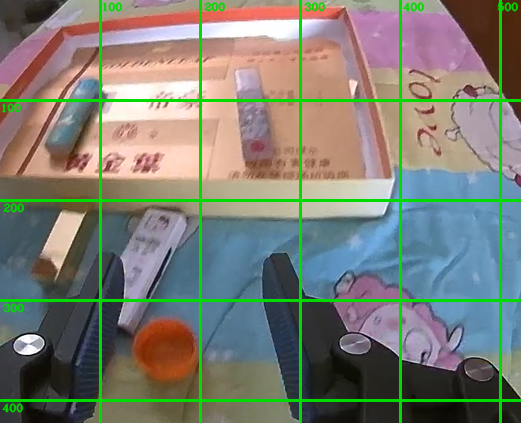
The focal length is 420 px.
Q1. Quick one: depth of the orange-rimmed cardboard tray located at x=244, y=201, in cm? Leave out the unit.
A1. 23.9

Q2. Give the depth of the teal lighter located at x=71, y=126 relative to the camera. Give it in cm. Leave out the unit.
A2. 29.7

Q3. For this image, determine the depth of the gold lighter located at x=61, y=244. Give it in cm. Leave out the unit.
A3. 22.5

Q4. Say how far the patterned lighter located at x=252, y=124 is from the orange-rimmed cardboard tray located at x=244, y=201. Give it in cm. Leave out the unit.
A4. 6.2

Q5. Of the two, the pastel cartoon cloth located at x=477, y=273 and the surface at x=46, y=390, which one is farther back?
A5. pastel cartoon cloth located at x=477, y=273

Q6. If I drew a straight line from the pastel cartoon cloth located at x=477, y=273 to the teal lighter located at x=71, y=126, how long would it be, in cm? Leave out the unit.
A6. 30.0

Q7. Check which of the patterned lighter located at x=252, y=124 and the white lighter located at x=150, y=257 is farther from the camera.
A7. patterned lighter

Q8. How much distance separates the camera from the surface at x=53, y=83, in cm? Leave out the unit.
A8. 36.1

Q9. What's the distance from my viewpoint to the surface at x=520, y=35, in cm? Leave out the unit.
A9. 62.9

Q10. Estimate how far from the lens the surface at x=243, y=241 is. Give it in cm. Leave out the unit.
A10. 24.0

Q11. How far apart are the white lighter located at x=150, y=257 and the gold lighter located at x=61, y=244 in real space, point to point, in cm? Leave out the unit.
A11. 5.5

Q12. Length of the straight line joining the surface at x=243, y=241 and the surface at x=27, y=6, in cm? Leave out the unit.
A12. 222.3

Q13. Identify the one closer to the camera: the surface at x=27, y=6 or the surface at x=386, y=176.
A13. surface at x=386, y=176

